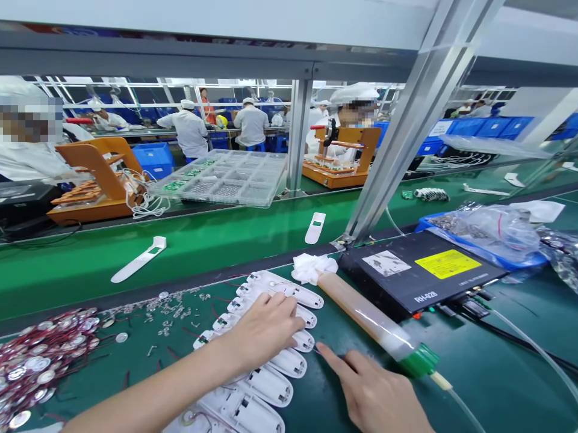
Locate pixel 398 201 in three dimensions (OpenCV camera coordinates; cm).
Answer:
(41.9, -8.0, 78.0)

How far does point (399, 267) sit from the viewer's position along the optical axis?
369 millimetres

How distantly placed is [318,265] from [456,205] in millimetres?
683

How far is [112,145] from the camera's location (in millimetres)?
654

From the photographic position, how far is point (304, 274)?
14.85 inches

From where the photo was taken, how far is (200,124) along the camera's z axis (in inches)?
103.58

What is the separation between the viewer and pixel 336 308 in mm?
343

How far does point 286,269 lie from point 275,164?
0.59m

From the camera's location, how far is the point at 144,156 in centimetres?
230.1

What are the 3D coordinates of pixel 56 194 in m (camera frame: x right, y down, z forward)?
(-0.836, -0.103, 0.571)

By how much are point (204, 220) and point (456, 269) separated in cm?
75.6

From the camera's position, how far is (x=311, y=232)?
537 mm

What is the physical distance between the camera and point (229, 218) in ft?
2.48

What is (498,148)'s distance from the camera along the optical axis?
1.19 m

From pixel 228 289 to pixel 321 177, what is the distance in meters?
0.68

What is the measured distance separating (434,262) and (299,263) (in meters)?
0.25

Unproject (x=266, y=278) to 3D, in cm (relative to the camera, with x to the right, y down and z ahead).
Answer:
(-4.7, 16.4, 36.9)
